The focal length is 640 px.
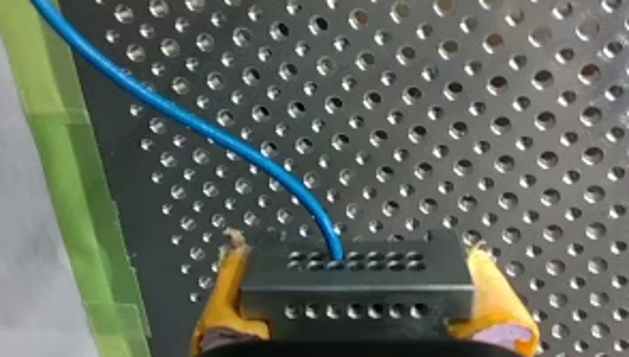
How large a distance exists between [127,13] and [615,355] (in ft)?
1.030

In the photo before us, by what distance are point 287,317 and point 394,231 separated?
23.6 centimetres

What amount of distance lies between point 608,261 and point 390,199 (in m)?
0.114

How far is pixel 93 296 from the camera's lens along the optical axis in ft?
1.372

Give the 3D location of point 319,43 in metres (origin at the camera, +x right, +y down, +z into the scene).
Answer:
(0.003, -0.065, 0.313)

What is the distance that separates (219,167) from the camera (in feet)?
1.172

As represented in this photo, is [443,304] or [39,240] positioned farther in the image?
[39,240]

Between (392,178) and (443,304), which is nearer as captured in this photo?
(443,304)

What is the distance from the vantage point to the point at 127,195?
0.380 metres

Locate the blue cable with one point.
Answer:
(165,107)

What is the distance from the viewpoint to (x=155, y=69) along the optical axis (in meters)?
0.344

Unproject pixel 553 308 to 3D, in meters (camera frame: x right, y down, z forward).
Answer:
(0.127, 0.070, 0.338)

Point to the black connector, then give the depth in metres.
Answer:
(356, 287), 0.111 metres

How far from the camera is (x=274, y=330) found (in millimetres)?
114

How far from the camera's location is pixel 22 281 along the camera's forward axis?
437 millimetres

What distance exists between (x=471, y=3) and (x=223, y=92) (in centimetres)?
13.2

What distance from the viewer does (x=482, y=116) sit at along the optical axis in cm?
30.7

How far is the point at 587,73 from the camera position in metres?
0.289
